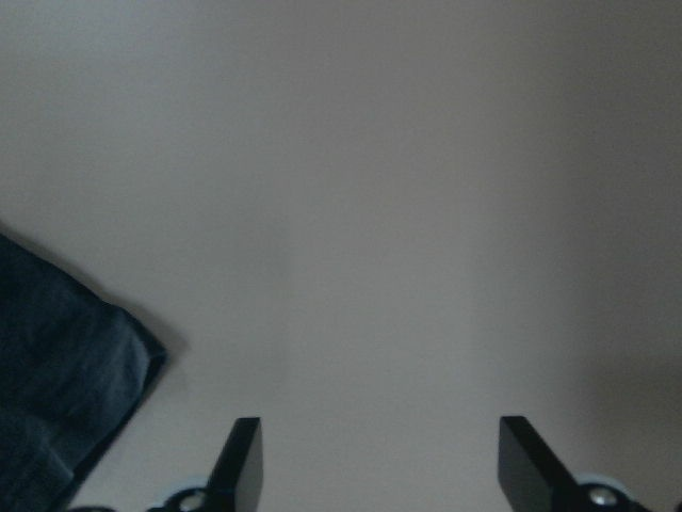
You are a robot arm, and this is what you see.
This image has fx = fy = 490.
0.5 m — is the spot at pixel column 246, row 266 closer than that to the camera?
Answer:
yep
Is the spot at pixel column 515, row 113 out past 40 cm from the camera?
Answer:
nope
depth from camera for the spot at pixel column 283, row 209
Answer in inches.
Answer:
12.2 in
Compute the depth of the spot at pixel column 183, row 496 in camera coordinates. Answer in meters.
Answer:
0.103 m
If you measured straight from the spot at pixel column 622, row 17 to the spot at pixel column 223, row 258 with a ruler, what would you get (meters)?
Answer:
0.325 m
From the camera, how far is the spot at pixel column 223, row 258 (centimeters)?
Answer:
30.3 cm
